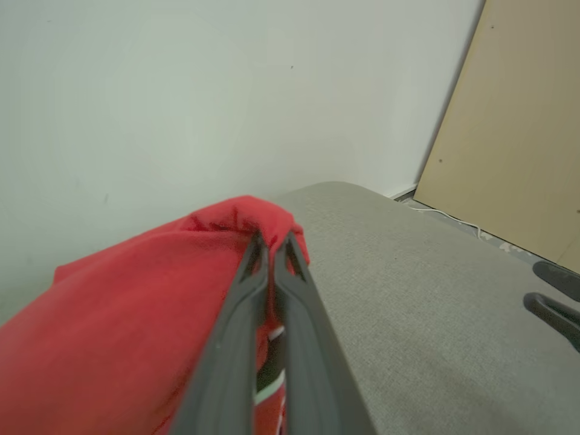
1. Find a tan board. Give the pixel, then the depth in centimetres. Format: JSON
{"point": [556, 133], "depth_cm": 91}
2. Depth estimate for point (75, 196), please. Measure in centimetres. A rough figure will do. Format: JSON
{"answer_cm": 40}
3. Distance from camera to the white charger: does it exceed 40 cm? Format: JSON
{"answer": null}
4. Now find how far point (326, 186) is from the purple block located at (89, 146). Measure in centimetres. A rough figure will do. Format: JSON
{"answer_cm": null}
